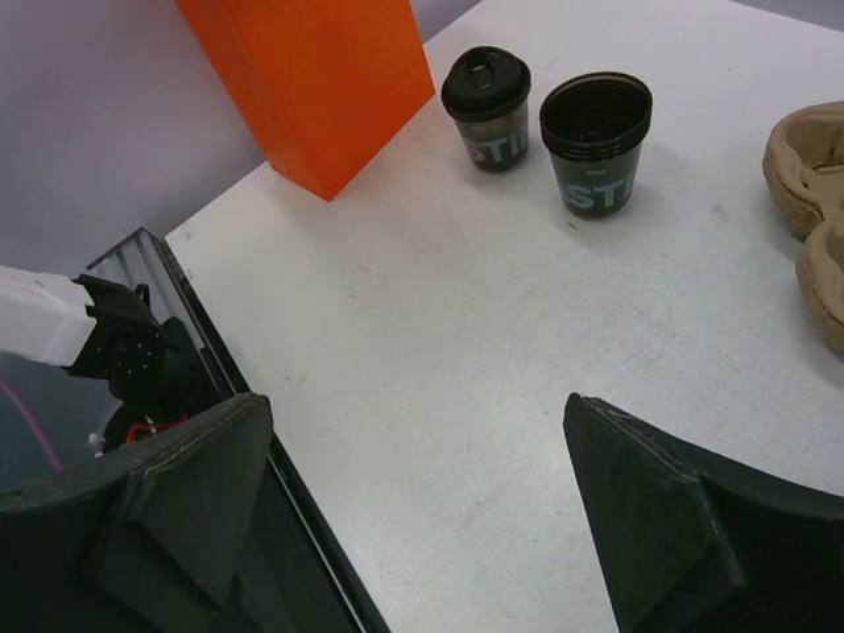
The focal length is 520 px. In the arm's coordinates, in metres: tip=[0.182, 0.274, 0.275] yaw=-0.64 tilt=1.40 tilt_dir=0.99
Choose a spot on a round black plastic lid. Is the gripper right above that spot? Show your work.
Round black plastic lid: at (488, 82)
Spot straight below the gripper: (524, 523)
Error right in the picture ~ 0.015 m, ignoring height (the point only appears left of the landing spot because of the viewpoint)
Error up in the picture ~ 0.377 m
Picture right, in the arm's axes = (cos(yaw), sin(yaw)) = (cos(-0.64), sin(-0.64)) = (0.802, -0.597)
Picture up, in the arm's axes = (-sin(yaw), cos(yaw)) = (0.597, 0.802)
Move = error right * picture right + error up * picture up = 0.015 * (0.802, -0.597) + 0.377 * (0.597, 0.802) = (0.237, 0.293) m
Goal = tip + move = (0.182, 0.274) + (0.237, 0.293) = (0.419, 0.567) m
Distance to move = sqrt(0.237**2 + 0.293**2) = 0.377 m
Lined up (within 0.02 m)? 0.377 >= 0.02, so no
